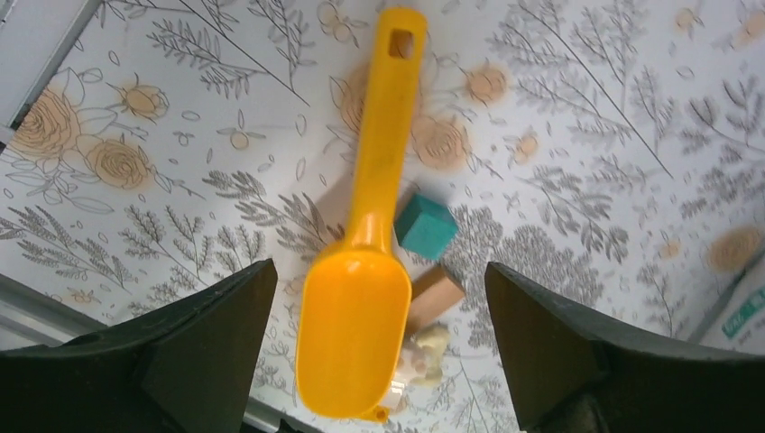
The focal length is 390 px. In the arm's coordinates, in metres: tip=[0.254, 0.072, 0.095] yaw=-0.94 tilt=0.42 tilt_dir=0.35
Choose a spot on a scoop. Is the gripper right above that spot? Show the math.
Scoop: pixel (356, 316)
Where the gripper would land: (368, 218)
Gap right in the picture ≈ -0.007 m
Gap up in the picture ≈ -0.058 m
Picture right, in the arm's axes = (cos(yaw), sin(yaw)) = (cos(-0.94), sin(-0.94)) = (0.590, -0.808)
Picture up, in the arm's axes = (-sin(yaw), cos(yaw)) = (0.808, 0.590)
Move = gap right × picture right + gap up × picture up = -0.007 × (0.590, -0.808) + (-0.058) × (0.808, 0.590) = (-0.051, -0.029) m
New position = tip + move = (0.254, 0.072) + (-0.051, -0.029) = (0.203, 0.043) m
Distance to move = √((-0.051)² + (-0.029)²) = 0.059 m
Lined up (within 0.02 m)? 0.059 ≥ 0.02, so no
